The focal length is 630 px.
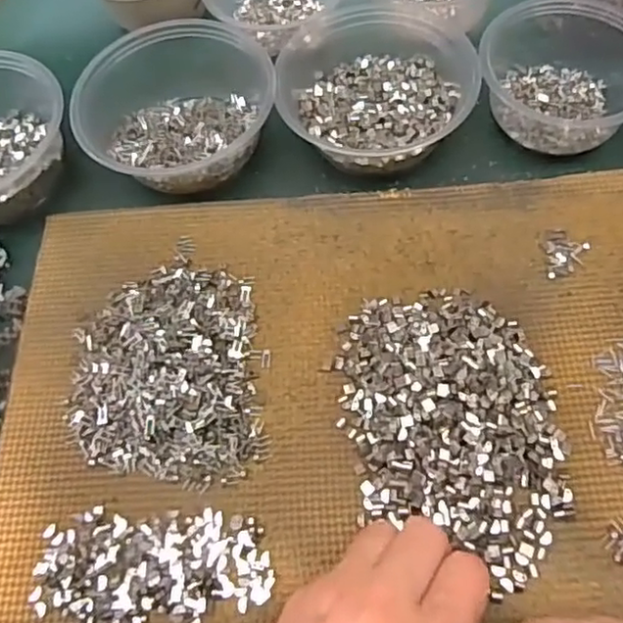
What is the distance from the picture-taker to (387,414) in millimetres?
358

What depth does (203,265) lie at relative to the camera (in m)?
0.411

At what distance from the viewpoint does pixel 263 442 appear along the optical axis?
0.365 m

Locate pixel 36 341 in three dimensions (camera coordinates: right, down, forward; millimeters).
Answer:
(-170, 16, 401)

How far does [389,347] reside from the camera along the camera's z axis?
368 millimetres

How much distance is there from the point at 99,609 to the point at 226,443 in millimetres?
96

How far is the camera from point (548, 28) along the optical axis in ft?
1.527

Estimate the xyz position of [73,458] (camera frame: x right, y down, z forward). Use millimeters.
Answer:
(-131, 78, 368)

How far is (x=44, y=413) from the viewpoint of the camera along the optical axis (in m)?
0.381

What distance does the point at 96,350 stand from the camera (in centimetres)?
38.8

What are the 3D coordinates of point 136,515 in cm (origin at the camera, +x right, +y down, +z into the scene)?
(-9.2, 10.4, 35.4)

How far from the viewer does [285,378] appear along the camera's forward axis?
0.379 metres

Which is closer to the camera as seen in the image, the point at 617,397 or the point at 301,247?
the point at 617,397

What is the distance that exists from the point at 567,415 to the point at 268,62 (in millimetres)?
285

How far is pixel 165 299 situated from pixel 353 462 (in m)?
0.148

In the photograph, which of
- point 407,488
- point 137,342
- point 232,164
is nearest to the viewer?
point 407,488

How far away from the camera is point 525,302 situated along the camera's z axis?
1.267 ft

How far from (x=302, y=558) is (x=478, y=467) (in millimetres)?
101

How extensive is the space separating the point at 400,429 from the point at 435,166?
0.620 ft

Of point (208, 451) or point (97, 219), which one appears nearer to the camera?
point (208, 451)

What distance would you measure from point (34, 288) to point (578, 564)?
35.0 cm

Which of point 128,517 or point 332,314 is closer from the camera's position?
point 128,517

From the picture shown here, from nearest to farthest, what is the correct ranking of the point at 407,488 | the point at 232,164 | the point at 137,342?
the point at 407,488
the point at 137,342
the point at 232,164
